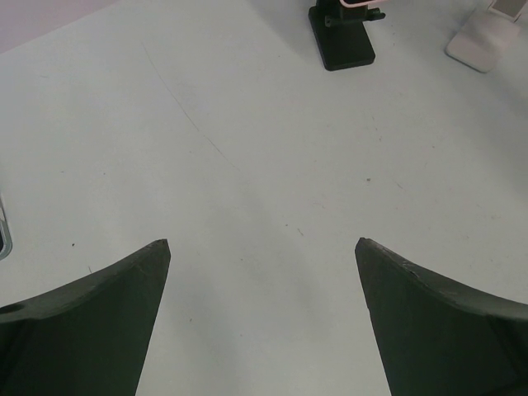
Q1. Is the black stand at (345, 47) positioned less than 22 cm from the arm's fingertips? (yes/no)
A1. No.

